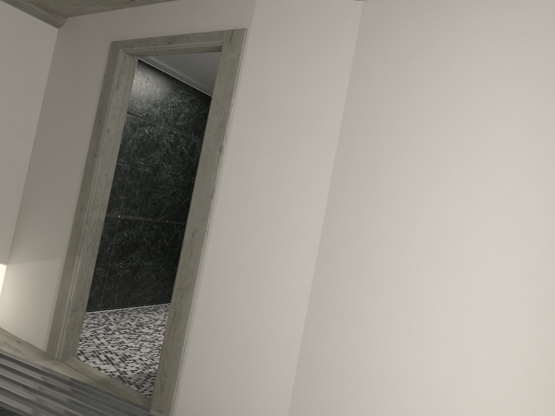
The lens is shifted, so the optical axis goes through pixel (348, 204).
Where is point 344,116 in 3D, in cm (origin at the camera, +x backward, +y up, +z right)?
(-271, 50, -2)

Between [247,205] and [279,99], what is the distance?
67 cm

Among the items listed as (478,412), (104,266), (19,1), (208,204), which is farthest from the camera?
(104,266)

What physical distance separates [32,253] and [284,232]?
2621 mm

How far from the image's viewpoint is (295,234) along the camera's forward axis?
2.74 meters

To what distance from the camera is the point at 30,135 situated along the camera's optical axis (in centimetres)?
422

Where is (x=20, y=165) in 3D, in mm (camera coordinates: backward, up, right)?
(-4174, 344, -2893)

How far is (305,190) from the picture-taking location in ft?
9.02

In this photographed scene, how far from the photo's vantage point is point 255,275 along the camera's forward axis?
2.80 m

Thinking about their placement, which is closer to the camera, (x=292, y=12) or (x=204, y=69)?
(x=292, y=12)

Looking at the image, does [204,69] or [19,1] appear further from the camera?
[204,69]

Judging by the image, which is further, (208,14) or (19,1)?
(19,1)

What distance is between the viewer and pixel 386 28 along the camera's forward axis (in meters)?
2.65

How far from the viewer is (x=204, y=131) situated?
20.7 feet

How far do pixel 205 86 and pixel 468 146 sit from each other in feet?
14.9

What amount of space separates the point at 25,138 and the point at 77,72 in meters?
0.78

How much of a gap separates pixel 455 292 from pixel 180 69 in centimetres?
444

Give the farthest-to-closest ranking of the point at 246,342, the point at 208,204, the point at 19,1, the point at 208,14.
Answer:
the point at 19,1 → the point at 208,14 → the point at 208,204 → the point at 246,342

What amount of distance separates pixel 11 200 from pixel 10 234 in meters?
0.30

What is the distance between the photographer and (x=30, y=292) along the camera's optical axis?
393 centimetres

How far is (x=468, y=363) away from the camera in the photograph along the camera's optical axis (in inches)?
85.4

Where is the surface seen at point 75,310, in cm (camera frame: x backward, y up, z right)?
(-365, -82, -211)

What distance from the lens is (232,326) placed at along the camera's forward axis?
282cm
